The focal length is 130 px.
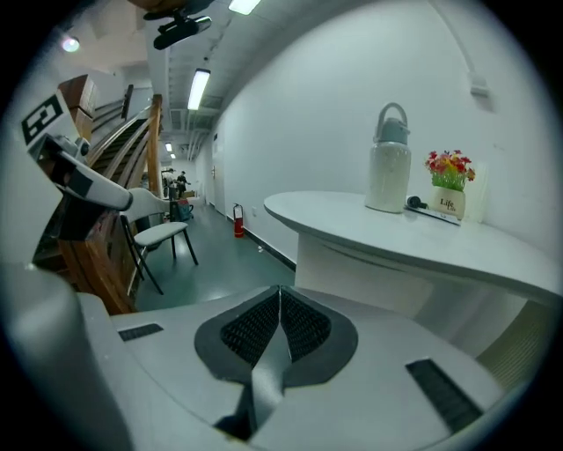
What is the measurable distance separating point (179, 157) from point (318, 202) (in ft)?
18.576

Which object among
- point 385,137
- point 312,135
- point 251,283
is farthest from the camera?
point 251,283

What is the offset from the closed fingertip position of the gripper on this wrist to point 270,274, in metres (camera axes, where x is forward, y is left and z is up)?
(1.018, 0.092, -0.393)

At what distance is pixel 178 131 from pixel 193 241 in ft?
12.146

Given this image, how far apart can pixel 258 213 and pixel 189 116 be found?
3163mm

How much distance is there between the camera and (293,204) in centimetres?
23.4

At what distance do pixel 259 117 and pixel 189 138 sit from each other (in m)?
4.060

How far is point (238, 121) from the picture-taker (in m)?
1.550

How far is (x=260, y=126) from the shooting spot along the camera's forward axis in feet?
3.859

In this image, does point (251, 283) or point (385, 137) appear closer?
point (385, 137)

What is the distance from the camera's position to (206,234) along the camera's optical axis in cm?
183.6

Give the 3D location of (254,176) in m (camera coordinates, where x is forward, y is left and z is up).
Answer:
(1.418, 0.301, 0.522)

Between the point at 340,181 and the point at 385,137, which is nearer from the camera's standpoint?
the point at 385,137

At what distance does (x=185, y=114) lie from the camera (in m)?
2.198

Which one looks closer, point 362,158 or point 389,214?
point 389,214

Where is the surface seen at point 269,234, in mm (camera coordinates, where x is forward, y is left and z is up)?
(1388, 128, -117)

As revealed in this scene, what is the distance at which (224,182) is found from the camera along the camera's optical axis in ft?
7.554

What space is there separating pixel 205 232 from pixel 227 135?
167.1 cm

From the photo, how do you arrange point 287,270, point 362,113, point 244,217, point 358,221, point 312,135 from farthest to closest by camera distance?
point 244,217, point 287,270, point 312,135, point 362,113, point 358,221

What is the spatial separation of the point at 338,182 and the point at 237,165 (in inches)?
60.90

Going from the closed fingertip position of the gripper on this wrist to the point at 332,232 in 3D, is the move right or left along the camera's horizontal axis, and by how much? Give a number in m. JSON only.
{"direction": "right", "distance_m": 0.053}

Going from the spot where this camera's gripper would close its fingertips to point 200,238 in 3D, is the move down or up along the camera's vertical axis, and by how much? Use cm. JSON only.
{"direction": "down", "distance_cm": 15.5}

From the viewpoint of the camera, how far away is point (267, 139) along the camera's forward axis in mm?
1130

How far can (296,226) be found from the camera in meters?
0.146

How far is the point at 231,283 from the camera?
0.988 meters

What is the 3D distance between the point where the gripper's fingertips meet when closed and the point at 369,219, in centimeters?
14.5

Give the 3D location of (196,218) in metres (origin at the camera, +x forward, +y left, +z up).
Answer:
(2.563, 1.817, 0.100)
